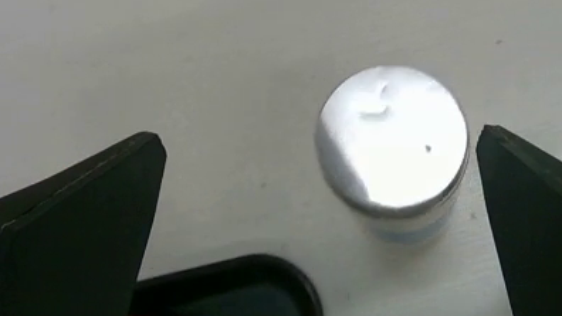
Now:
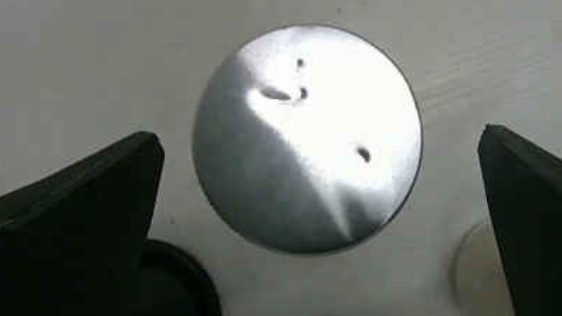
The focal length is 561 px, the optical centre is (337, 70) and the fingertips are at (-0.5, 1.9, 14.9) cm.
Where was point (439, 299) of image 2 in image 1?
out of view
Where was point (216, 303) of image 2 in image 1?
[320, 314]
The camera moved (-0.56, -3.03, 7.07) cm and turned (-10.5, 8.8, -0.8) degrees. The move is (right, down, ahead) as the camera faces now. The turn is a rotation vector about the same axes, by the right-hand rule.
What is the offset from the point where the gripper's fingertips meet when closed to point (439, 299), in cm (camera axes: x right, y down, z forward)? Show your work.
Same point in image 1: out of view, so can't triangulate
Estimated depth ≈ 26.9 cm
Right of the camera = (x - centre x) * depth / focal length = (439 - 337) * 26.9 / 561 = 4.9 cm
Down from the camera = (y - centre y) * depth / focal length = (299 - 70) * 26.9 / 561 = 11.0 cm
Offset = (right, down, depth) - fingertips = (4.9, 11.0, 26.9) - (-0.5, 1.9, 14.9) = (5.4, 9.1, 12.0) cm
Between the fingers? no
